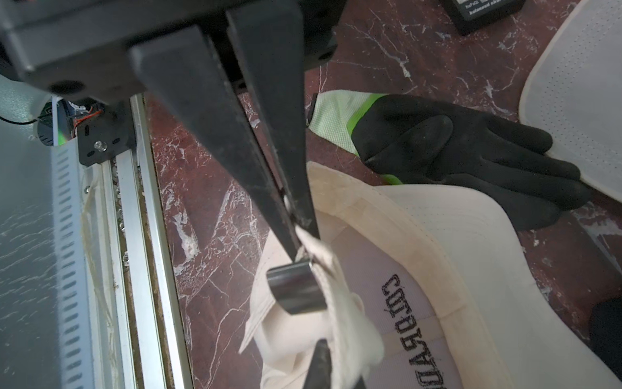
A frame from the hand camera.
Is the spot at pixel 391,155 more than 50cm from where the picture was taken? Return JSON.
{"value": false}

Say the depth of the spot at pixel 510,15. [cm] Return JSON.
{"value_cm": 27.6}

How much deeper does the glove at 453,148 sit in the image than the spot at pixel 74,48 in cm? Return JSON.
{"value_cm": 17.2}

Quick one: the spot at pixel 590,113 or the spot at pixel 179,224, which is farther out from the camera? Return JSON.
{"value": "spot at pixel 179,224"}

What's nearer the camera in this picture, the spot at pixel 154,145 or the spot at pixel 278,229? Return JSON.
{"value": "spot at pixel 278,229"}

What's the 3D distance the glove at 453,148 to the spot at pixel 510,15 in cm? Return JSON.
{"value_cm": 16.5}

